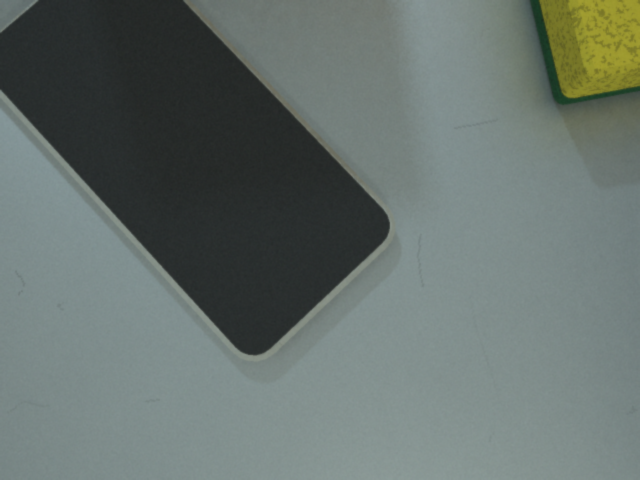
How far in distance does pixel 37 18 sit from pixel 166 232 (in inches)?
3.40

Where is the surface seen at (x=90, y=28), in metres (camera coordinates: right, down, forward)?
(-0.078, -0.072, 0.211)

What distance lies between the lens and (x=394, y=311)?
20.9 centimetres

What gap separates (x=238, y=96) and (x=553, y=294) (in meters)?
0.125

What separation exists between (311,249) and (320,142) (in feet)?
0.118

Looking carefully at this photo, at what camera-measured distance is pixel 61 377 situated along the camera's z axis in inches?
8.13

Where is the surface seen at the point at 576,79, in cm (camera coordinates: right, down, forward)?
(8.2, -5.1, 19.8)

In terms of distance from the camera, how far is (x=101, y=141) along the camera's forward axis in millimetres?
207

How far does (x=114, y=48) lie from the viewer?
0.691 feet

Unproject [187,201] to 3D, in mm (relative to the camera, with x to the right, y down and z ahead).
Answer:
(-44, -13, 205)

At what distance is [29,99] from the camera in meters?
0.208

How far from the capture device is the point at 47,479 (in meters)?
0.203

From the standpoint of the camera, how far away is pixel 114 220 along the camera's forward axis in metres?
0.205

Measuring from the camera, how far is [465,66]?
0.219 metres

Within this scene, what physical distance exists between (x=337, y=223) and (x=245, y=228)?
3.0 cm

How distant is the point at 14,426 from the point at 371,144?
0.498 feet

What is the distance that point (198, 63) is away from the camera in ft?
0.689

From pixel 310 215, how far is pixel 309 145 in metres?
0.024
